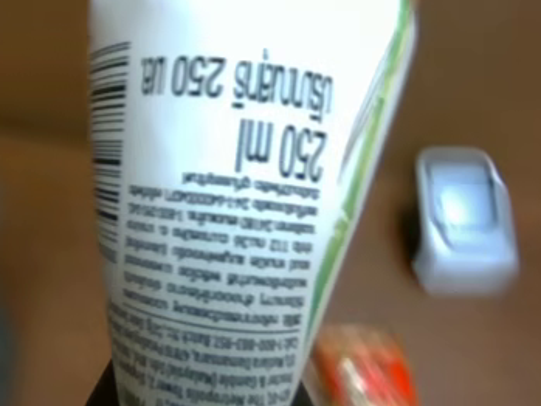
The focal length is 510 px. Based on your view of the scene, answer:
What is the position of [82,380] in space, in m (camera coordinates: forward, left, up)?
(0.494, 0.192, -0.182)

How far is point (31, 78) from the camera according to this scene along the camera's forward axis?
590 millimetres

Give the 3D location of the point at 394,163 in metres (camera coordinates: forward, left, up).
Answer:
(0.687, -0.157, 0.052)

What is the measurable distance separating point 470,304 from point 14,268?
0.522 meters

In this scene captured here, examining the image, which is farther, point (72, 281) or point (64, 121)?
point (64, 121)

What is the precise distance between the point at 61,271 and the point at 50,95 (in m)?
0.231

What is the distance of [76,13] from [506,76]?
18.12 inches

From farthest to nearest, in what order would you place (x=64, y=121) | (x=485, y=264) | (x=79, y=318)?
(x=64, y=121), (x=485, y=264), (x=79, y=318)

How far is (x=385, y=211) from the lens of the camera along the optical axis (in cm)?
66.6

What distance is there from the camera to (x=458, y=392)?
1.804ft

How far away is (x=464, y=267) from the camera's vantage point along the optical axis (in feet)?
1.881

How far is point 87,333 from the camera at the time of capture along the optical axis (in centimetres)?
52.1

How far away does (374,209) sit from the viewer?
66.6 centimetres

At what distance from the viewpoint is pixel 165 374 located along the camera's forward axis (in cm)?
6.0

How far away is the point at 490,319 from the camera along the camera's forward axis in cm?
60.2

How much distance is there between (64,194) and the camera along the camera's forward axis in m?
0.612

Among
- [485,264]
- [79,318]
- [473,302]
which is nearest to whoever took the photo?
[79,318]

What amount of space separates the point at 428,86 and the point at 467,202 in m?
0.134

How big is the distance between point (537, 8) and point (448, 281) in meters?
0.284

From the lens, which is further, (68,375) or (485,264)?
(485,264)

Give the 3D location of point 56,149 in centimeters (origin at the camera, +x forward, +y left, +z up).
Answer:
(65.0, 29.2, 7.3)

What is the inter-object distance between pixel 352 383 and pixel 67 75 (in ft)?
1.548

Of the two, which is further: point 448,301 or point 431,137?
point 431,137
